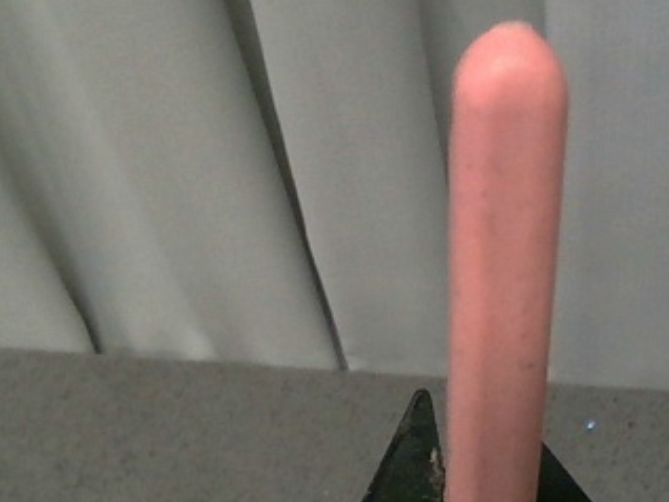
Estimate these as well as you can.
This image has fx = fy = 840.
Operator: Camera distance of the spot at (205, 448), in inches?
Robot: 20.4
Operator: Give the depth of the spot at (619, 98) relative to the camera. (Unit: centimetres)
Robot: 34.7
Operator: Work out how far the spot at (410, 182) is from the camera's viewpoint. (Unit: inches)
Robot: 16.5
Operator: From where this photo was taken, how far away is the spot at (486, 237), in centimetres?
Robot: 6.1
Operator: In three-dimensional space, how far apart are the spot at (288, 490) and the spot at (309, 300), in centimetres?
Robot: 10.9
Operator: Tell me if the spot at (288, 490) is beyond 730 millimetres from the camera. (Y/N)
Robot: N
